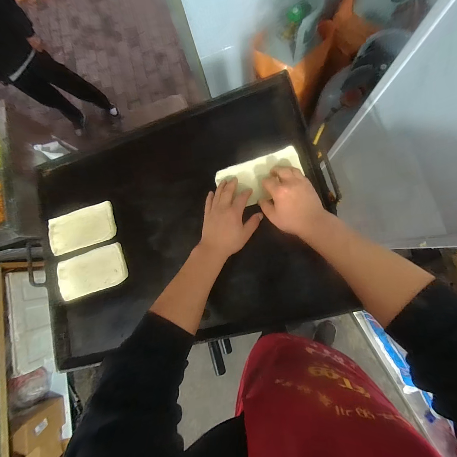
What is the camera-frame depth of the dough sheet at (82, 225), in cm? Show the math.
Opposite edges: (48, 239), (114, 218)
Actual size across the view ≈ 16.7 cm
Size in pixels = √((114 − 48)² + (239 − 218)²) = 69 px
Focal length ≈ 220 px
Distance from the camera = focal length × actual size / size in pixels = 220 × 16.7 / 69 = 53.2 cm
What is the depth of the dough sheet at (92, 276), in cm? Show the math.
Opposite edges: (57, 283), (126, 261)
Actual size across the view ≈ 16.5 cm
Size in pixels = √((126 − 57)² + (283 − 261)²) = 72 px
Distance from the camera = focal length × actual size / size in pixels = 220 × 16.5 / 72 = 50.4 cm
